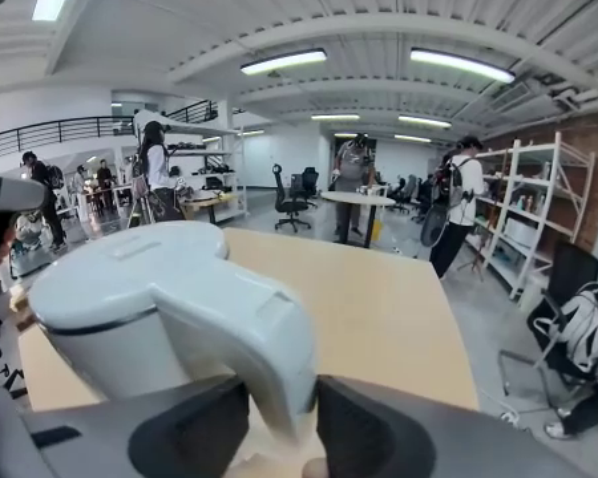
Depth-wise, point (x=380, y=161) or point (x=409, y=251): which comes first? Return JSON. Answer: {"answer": "point (x=409, y=251)"}
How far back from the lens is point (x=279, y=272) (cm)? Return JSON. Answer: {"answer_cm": 63}
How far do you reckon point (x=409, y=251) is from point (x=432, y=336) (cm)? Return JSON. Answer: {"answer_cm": 295}
